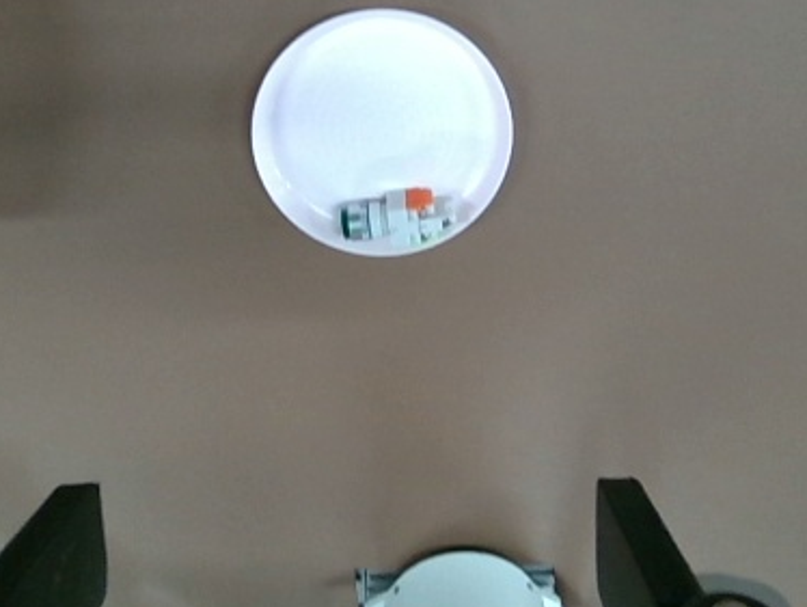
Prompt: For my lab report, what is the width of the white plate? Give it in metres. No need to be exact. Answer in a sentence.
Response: The width across the white plate works out to 0.18 metres.

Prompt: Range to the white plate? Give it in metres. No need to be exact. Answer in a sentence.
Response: In camera coordinates, the white plate has a depth of 0.59 metres.

